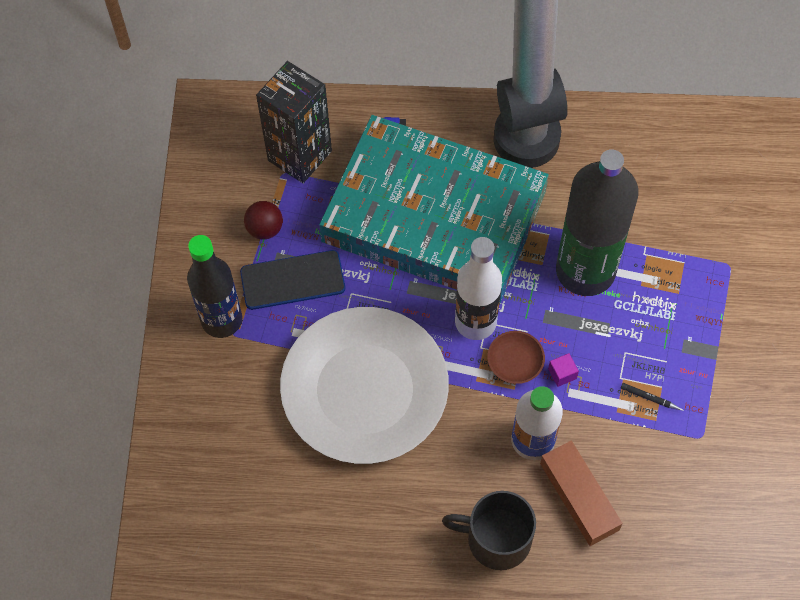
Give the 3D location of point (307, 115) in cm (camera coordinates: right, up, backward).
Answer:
(-13.0, 26.0, -205.4)

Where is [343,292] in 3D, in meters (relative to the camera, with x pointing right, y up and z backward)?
(-0.082, 0.011, -2.109)

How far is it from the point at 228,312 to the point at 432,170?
36.9 centimetres

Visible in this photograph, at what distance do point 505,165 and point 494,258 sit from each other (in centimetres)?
15.3

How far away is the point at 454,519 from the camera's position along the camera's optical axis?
6.228 ft

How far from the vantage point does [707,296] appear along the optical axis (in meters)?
2.103

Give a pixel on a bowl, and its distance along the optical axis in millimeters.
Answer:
(516, 357), 2061 millimeters

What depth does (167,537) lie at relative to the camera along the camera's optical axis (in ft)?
6.432

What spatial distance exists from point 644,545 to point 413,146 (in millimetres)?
663

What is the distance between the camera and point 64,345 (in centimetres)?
306.2

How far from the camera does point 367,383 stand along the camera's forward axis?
6.713 ft

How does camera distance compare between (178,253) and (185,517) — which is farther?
(178,253)

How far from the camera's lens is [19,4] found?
3.432 meters

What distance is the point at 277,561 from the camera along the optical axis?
1.945 meters

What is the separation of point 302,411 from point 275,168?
40.0cm

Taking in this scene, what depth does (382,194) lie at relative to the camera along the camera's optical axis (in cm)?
211.5

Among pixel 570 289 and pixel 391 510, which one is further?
pixel 570 289

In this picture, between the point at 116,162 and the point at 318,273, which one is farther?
the point at 116,162

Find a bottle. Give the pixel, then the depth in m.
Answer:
[478,292], 1.943 m
